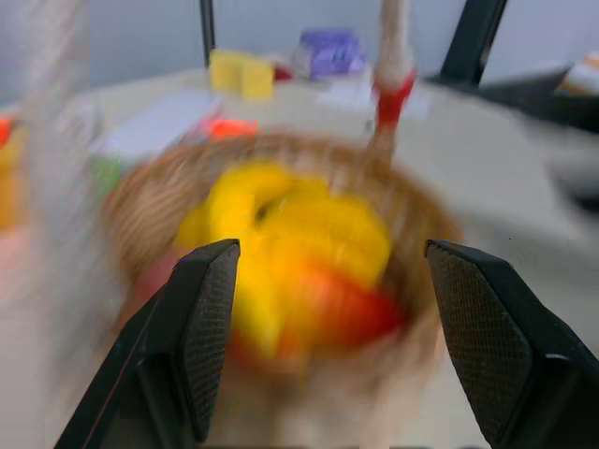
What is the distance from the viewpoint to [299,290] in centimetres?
19.6

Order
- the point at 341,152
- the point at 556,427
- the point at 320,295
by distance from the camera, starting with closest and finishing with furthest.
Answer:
1. the point at 556,427
2. the point at 320,295
3. the point at 341,152

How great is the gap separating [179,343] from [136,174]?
18.4cm

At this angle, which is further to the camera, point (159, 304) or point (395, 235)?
point (395, 235)

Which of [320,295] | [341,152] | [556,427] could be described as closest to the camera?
[556,427]

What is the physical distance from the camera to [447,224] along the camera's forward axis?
21.7cm

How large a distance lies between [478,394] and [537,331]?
0.021 m

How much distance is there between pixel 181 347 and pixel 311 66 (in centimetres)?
68.3

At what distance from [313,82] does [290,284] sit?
546mm

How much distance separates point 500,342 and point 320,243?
165 mm

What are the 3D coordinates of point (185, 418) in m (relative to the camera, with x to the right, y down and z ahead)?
(-0.021, 0.035, 0.066)

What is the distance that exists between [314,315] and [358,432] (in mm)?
60

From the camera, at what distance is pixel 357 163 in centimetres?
26.7

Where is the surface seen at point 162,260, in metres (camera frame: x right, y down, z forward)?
(-0.084, 0.021, 0.223)

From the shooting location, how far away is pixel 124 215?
20.6cm

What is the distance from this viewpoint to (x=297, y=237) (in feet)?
0.750

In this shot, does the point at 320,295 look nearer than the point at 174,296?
No

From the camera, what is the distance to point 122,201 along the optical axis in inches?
8.05

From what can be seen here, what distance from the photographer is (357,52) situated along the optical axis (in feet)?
2.270

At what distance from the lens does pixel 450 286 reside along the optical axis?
0.090m

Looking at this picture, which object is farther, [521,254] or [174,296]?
[521,254]

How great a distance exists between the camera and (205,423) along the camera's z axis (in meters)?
0.072

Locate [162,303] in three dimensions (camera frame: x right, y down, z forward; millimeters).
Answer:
(-26, 14, 68)
